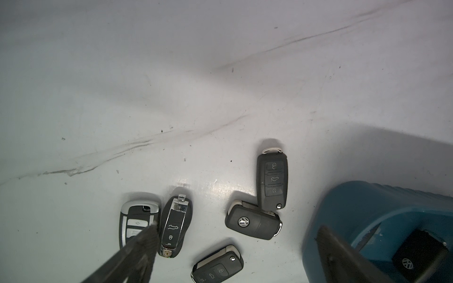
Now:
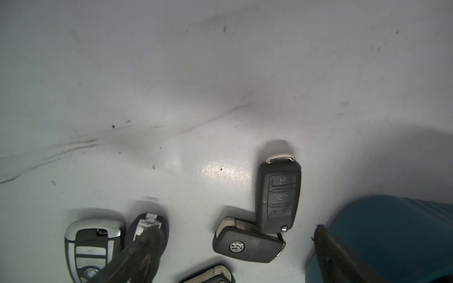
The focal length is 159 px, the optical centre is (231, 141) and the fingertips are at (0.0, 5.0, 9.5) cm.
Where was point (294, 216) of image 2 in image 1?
[285, 196]
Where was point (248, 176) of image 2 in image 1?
[250, 166]
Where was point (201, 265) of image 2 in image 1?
[215, 246]
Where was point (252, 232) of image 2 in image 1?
[255, 210]
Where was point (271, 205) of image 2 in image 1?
[267, 185]
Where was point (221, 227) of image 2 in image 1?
[232, 206]
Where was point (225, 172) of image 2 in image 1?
[233, 163]
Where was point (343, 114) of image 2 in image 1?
[313, 120]
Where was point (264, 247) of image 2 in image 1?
[265, 223]
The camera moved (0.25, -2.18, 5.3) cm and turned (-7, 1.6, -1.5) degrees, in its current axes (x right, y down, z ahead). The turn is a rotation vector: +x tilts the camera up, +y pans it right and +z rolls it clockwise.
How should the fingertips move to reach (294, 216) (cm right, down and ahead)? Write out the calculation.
Match in image 1: (285, 196)
Lens distortion: small
Without the rotation = (285, 196) rotated by (7, -1.6, 1.5) degrees = (277, 176)
Parallax in y = 176 - 216 = -40 px
Pixels from centre = 176 - 141 = 35 px
Depth = (focal length · move down - pixels from centre · move ahead) / parallax = (159 · (-2.18) - 35 · 5.3) / (-40) = (-346.62 - 185.5) / (-40) = -532.12 / (-40) = 13.3 cm
Right of the camera ≈ 5.2 cm
Down from the camera ≈ 5.9 cm
Offset = (right, down, depth) - fingertips = (5.2, 5.9, 13.3) - (0.0, 5.0, 9.5) = (5.2, 0.9, 3.8) cm
Between the fingers? no
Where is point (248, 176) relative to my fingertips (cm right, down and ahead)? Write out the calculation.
Match in image 1: (250, 166)
Lens distortion: small
Without the rotation = (250, 166) rotated by (7, -1.6, 1.5) degrees = (245, 147)
Parallax in y = 147 - 176 = -29 px
Pixels from centre = 147 - 141 = 6 px
Depth = (focal length · move down - pixels from centre · move ahead) / parallax = (159 · (-2.18) - 6 · 5.3) / (-29) = (-346.62 - 31.8) / (-29) = -378.42 / (-29) = 13.0 cm
Right of the camera ≈ 1.4 cm
Down from the camera ≈ 2.7 cm
Offset = (right, down, depth) - fingertips = (1.4, 2.7, 13.0) - (0.0, 5.0, 9.5) = (1.4, -2.3, 3.5) cm
Between the fingers? no
